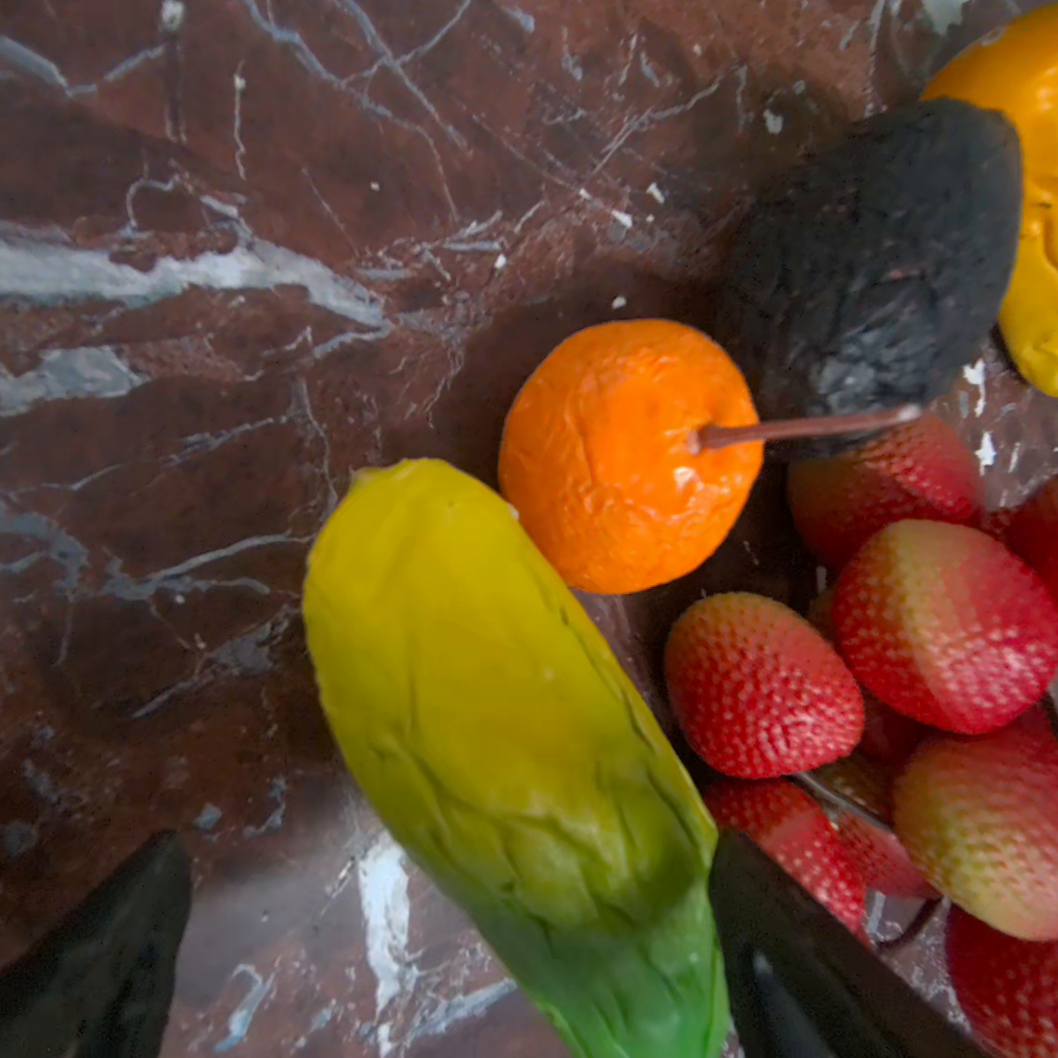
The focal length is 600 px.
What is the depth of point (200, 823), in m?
0.112
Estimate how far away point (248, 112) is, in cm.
10.5
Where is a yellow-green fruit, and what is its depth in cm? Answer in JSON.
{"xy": [475, 697], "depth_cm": 8.4}
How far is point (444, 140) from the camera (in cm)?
11.8
